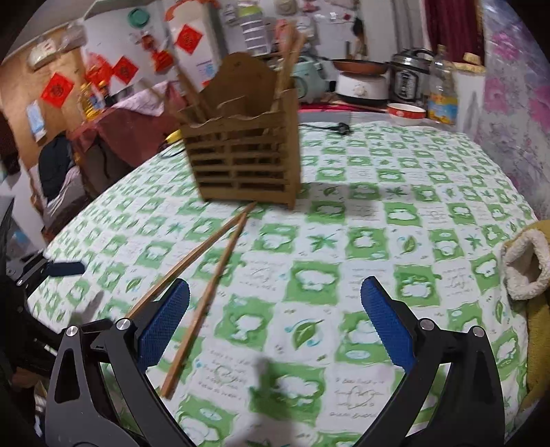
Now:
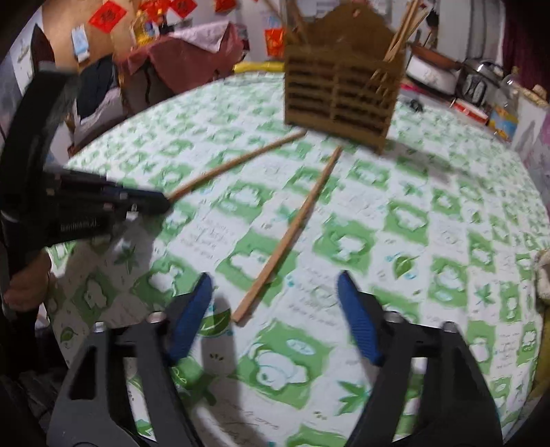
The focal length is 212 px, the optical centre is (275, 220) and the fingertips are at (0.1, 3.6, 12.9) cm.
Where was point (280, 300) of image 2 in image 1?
[192, 378]
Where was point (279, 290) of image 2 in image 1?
[190, 370]
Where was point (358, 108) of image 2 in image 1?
[257, 171]
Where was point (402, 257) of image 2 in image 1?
[303, 325]
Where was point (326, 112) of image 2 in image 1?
[231, 183]
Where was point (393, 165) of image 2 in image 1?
[304, 218]
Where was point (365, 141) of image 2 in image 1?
[273, 200]
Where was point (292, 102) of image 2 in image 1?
[201, 179]
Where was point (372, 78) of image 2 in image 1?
[263, 134]
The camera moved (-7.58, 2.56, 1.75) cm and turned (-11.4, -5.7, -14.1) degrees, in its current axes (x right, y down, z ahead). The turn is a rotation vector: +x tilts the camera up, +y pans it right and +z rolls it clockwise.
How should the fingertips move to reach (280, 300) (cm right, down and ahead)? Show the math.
Same point in image 1: (192, 378)
Lens distortion: too large to triangulate
Depth by eye ≈ 12.4 cm
Right of the camera ≈ 0.3 cm
Down from the camera ≈ 4.9 cm
From the fingertips = (right, down, depth) - fingertips = (0.3, 4.9, 12.4) - (0.1, 3.6, 12.9) = (0.2, 1.3, -0.5) cm
Would closing now pinch that exact spot? maybe
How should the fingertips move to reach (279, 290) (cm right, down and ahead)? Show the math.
Same point in image 1: (190, 370)
Lens distortion: too large to triangulate
Depth by eye ≈ 12.8 cm
Right of the camera ≈ 0.2 cm
Down from the camera ≈ 4.4 cm
From the fingertips = (right, down, depth) - fingertips = (0.2, 4.4, 12.8) - (0.1, 3.6, 12.9) = (0.1, 0.8, -0.1) cm
Would closing now pinch that exact spot? yes
